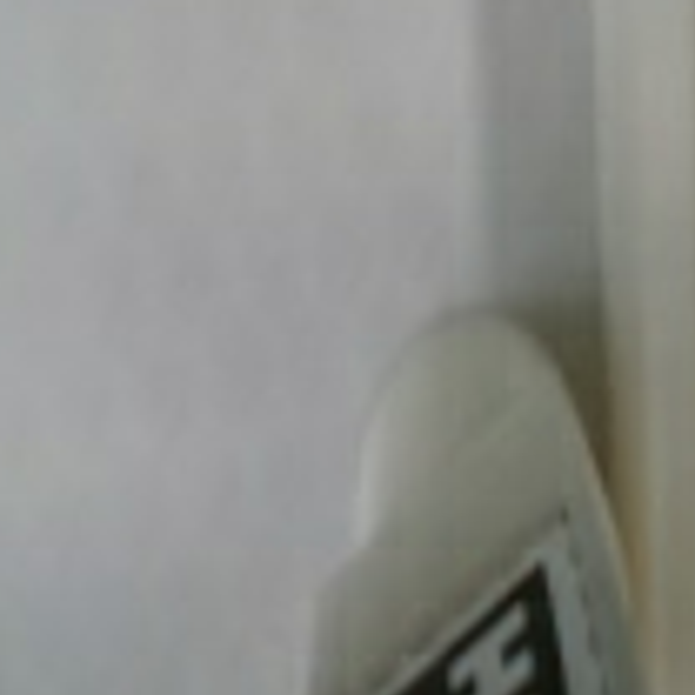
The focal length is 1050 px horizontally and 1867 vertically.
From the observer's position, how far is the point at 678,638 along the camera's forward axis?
124 millimetres

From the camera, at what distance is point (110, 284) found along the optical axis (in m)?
0.142

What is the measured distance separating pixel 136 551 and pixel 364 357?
3.4cm

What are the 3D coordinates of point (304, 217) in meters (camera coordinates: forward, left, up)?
(0.141, 0.006, 0.010)

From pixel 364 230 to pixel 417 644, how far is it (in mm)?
47

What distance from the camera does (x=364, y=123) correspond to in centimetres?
13.9

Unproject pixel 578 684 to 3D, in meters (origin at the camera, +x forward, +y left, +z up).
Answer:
(0.083, -0.019, -0.015)

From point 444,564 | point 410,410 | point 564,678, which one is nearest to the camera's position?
point 564,678

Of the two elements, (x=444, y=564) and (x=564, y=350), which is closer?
(x=444, y=564)

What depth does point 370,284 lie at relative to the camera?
0.142m

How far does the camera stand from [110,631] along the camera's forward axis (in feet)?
0.491

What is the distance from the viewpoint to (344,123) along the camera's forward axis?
13.9 centimetres

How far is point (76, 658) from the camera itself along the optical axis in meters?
0.150

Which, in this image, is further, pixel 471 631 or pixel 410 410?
pixel 410 410

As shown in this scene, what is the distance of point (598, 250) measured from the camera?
14.1 cm

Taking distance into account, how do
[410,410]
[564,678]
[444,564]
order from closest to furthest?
[564,678] → [444,564] → [410,410]

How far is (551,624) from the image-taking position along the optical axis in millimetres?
91

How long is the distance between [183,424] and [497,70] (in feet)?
0.163

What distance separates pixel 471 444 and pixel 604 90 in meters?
0.033

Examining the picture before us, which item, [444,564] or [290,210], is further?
[290,210]

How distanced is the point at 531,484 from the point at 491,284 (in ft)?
0.120

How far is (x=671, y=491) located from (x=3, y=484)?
0.087m

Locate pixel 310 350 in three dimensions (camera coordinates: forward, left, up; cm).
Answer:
(14.4, 0.5, 0.0)
